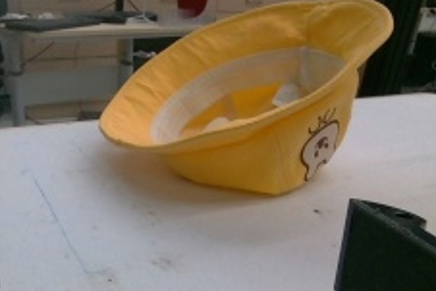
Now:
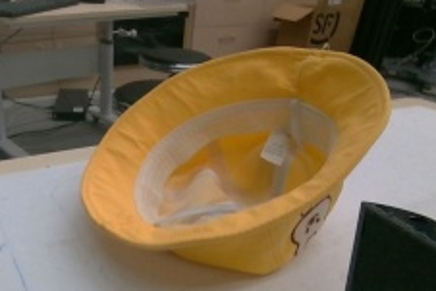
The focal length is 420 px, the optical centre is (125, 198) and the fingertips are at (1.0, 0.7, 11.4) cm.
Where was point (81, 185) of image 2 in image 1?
[101, 122]
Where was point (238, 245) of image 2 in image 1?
[247, 160]
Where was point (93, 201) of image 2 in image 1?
[111, 129]
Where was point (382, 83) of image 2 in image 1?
[386, 14]
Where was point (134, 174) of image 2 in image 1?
[150, 118]
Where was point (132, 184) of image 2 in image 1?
[148, 125]
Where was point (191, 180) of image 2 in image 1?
[204, 127]
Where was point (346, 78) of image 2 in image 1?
[352, 16]
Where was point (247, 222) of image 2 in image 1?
[255, 119]
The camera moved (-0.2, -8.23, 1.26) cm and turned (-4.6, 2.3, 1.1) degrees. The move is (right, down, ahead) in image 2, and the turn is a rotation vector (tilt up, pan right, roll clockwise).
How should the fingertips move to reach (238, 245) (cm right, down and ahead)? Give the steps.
Match in image 1: (247, 160)
Lens distortion: small
Without the rotation = (247, 160) rotated by (4.6, -2.3, -1.1) degrees = (229, 124)
Parallax in y = 124 − 245 = -121 px
Pixels from centre = 124 − 198 = -74 px
Depth = (focal length × move down − pixels from centre × move ahead) ÷ parallax = (420 × (-8.23) − (-74) × 1.26) ÷ (-121) = (-3456.6 − (-93.24)) ÷ (-121) = -3363.36 ÷ (-121) = 27.8 cm
Right of the camera = (x − centre x) × depth ÷ focal length = (238 − 125) × 27.8 ÷ 420 = 7.5 cm
Down from the camera = (y − centre y) × depth ÷ focal length = (245 − 198) × 27.8 ÷ 420 = 3.1 cm
From the fingertips = (right, down, depth) − fingertips = (7.5, 3.1, 27.8) − (1.0, 0.7, 11.4) = (6.5, 2.4, 16.4) cm
Between the fingers? no
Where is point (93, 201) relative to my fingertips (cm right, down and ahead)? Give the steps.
Match in image 1: (111, 129)
Lens distortion: small
Without the rotation = (111, 129) rotated by (4.6, -2.3, -1.1) degrees = (92, 94)
Parallax in y = 94 − 201 = -107 px
Pixels from centre = 94 − 198 = -104 px
Depth = (focal length × move down − pixels from centre × move ahead) ÷ parallax = (420 × (-8.23) − (-104) × 1.26) ÷ (-107) = (-3456.6 − (-131.04)) ÷ (-107) = -3325.56 ÷ (-107) = 31.1 cm
Right of the camera = (x − centre x) × depth ÷ focal length = (93 − 125) × 31.1 ÷ 420 = -2.4 cm
Down from the camera = (y − centre y) × depth ÷ focal length = (201 − 198) × 31.1 ÷ 420 = 0.2 cm
From the fingertips = (right, down, depth) − fingertips = (-2.4, 0.2, 31.1) − (1.0, 0.7, 11.4) = (-3.4, -0.5, 19.7) cm
Between the fingers? no
